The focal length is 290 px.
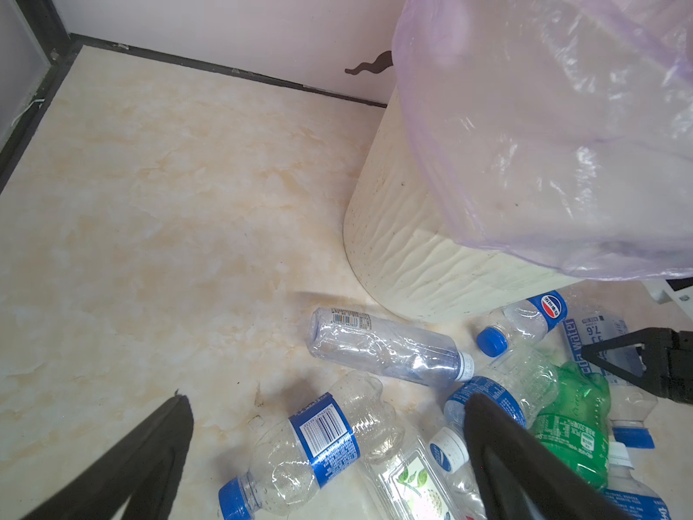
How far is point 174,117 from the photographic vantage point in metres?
0.393

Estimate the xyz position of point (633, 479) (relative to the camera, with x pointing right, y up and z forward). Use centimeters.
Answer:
(29.3, -21.1, 33.2)

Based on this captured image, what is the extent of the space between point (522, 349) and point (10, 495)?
1.631 ft

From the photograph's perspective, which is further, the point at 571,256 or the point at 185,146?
the point at 185,146

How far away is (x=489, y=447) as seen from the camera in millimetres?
87

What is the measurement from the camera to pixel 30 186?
11.71 inches

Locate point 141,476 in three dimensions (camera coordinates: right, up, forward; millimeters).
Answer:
(-52, -50, 71)

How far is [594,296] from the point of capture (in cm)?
50.5

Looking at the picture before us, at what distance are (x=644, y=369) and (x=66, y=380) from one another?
0.598m

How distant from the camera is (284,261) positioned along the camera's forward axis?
35.9 cm

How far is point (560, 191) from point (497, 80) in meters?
0.061

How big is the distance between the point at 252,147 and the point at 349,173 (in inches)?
5.90

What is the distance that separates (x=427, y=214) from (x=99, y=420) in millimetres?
325

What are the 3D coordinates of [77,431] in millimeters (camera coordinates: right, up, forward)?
(-230, -137, 237)

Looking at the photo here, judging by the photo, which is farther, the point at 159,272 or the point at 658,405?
the point at 658,405

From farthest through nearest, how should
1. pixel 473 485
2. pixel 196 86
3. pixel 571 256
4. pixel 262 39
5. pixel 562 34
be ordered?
pixel 262 39
pixel 196 86
pixel 473 485
pixel 571 256
pixel 562 34

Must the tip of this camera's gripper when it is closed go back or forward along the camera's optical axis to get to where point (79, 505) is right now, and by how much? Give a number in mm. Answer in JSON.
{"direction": "back", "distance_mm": 42}

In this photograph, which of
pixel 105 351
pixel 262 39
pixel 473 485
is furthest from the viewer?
pixel 262 39

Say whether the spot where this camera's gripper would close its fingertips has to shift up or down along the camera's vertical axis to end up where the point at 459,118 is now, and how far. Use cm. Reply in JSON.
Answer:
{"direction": "up", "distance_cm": 12.1}

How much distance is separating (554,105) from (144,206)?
0.388 metres

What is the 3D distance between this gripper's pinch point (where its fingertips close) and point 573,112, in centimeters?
15.3

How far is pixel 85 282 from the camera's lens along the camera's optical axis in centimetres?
28.0

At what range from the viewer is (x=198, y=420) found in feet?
0.882

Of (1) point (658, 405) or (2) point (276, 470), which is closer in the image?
(2) point (276, 470)

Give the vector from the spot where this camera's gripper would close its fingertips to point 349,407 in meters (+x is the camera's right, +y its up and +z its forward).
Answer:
(0.010, -0.075, 0.170)

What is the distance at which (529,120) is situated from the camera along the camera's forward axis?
14.2cm

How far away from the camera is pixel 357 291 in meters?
0.375
